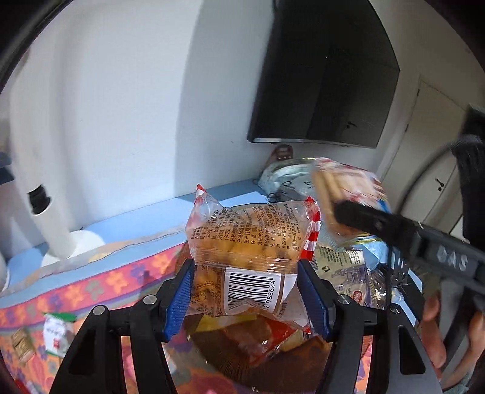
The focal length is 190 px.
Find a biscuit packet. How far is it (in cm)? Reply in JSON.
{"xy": [246, 251], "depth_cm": 10.2}
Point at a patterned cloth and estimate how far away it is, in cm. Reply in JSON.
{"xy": [118, 288], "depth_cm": 19.8}
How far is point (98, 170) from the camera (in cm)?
24.0
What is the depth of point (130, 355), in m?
0.144
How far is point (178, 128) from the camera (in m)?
0.294
